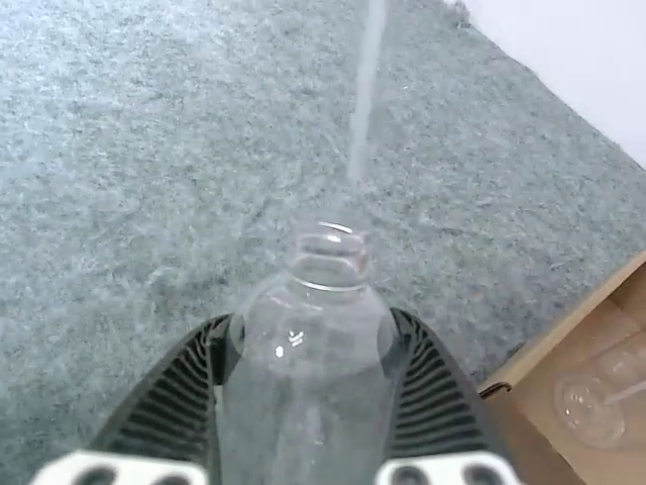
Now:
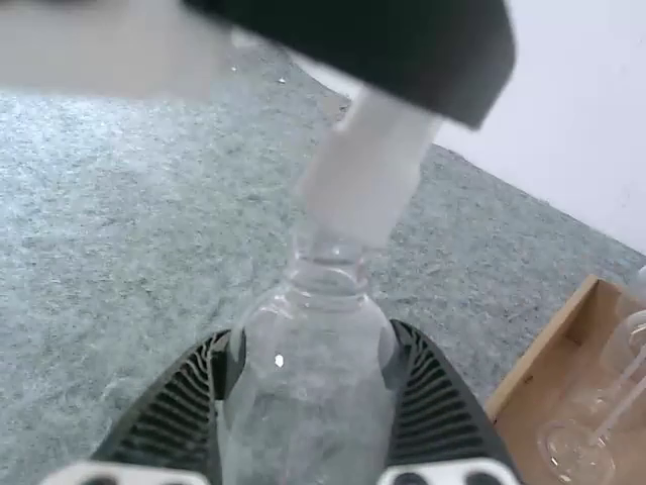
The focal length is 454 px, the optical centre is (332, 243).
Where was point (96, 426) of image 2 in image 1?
[141, 308]
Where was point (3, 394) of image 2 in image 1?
[52, 263]
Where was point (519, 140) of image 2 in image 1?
[606, 71]
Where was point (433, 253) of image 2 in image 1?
[487, 184]
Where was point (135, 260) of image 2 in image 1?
[182, 143]
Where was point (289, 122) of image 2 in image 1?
[354, 5]
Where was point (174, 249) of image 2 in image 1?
[221, 137]
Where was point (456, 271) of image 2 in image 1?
[508, 207]
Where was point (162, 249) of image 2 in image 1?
[209, 135]
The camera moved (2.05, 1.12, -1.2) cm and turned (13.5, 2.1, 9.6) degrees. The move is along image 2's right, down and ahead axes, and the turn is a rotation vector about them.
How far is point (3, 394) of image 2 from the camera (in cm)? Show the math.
In image 1: (52, 263)
Lens distortion: small
With the camera's turn undone = (52, 263) rotated by (-13.5, -2.1, -9.6) degrees = (30, 427)
Shift in y = 427 - 394 = 33 px
Pixels from centre = 427 - 243 = 184 px
Depth = (focal length × move down - pixels from centre × move ahead) / shift = (454 × 1.12 - 184 × (-1.2)) / 33 = (508.48 - (-220.8)) / 33 = 729.28 / 33 = 22.1 cm
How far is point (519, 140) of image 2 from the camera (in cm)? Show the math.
In image 1: (606, 71)
Lens distortion: small
With the camera's turn undone = (606, 71) rotated by (-13.5, -2.1, -9.6) degrees = (546, 150)
Shift in x = 546 - 519 = 27 px
Pixels from centre = 546 - 332 = 214 px
Depth = (focal length × move right - pixels from centre × move ahead) / shift = (454 × 2.05 - 214 × (-1.2)) / 27 = (930.7 - (-256.8)) / 27 = 1187.5 / 27 = 44.0 cm
